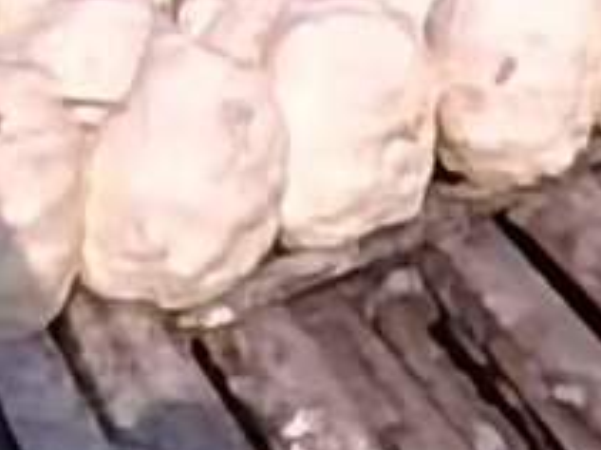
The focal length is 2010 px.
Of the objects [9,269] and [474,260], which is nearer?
[9,269]

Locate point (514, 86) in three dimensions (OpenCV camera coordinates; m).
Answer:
(0.088, -0.057, 0.834)

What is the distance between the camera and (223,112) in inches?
30.89

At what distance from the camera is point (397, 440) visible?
804 millimetres

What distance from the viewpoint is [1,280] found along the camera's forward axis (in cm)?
77.0

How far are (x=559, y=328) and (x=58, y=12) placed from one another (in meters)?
0.252

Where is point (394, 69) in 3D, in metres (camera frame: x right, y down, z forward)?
(0.038, -0.064, 0.825)

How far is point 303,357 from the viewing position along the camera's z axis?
80.5 cm

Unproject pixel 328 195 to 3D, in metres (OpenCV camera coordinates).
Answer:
(0.012, -0.012, 0.834)

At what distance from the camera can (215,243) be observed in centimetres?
79.8

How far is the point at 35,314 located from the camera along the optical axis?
775mm

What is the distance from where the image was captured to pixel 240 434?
0.773m

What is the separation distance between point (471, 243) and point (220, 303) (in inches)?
4.91

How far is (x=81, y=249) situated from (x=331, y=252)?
0.111 m

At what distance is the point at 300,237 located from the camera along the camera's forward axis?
85.0cm

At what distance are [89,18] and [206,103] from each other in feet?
0.314

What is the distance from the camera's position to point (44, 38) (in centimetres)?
85.0

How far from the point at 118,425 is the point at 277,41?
0.581 feet

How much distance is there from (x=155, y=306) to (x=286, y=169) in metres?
0.078
